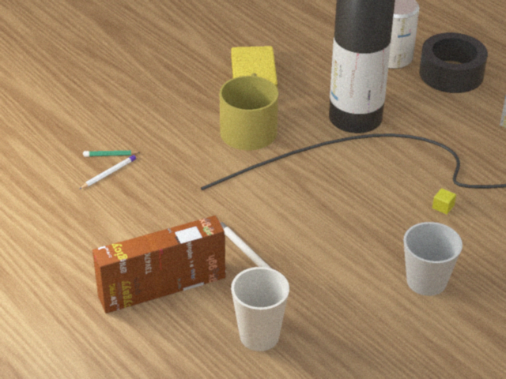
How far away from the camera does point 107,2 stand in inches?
82.67

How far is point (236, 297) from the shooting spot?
1.43 metres

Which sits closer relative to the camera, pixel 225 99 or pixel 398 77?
pixel 225 99

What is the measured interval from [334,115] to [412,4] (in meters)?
0.25

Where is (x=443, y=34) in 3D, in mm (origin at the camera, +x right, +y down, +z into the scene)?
(327, -266, 1946)

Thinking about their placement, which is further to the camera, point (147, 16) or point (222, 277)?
point (147, 16)

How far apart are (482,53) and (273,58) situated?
1.154ft

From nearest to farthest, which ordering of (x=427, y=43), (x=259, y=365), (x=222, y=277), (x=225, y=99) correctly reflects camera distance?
(x=259, y=365), (x=222, y=277), (x=225, y=99), (x=427, y=43)

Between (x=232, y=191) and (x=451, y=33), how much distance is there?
1.693 feet

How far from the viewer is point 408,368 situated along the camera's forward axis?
146.3cm

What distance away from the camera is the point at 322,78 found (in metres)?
1.93

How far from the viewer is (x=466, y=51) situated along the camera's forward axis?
6.377 ft

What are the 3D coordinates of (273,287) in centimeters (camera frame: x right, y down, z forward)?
(2.6, 12.8, 147.6)

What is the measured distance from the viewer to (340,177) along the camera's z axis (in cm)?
174.0

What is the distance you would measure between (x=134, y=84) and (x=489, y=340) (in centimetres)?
76.0

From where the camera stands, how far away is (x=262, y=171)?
1748 millimetres

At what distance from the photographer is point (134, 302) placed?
5.042 ft
